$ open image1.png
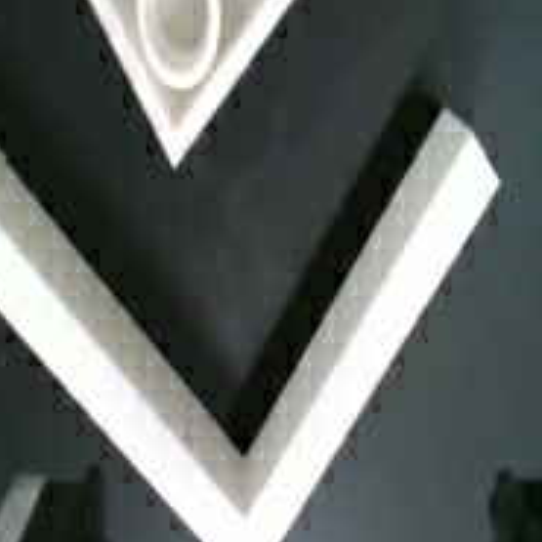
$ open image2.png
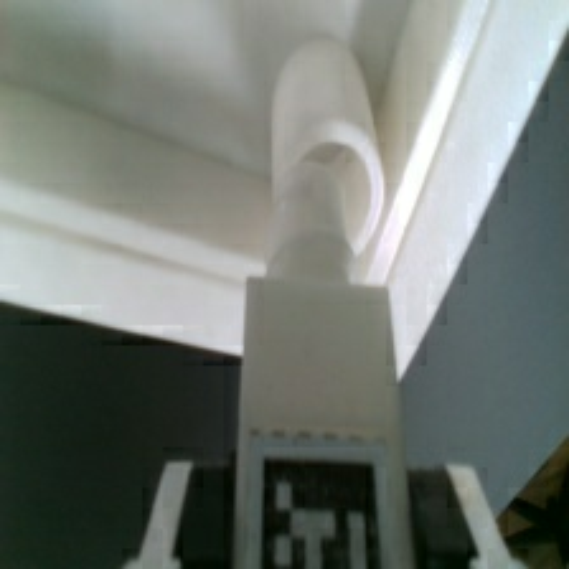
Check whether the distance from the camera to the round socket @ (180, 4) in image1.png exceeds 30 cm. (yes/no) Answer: no
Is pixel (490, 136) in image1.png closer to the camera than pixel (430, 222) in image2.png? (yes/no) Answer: no
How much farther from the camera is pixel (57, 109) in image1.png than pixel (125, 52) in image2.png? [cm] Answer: 8.8 cm
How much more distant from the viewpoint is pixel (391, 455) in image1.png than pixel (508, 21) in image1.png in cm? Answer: 5.0 cm
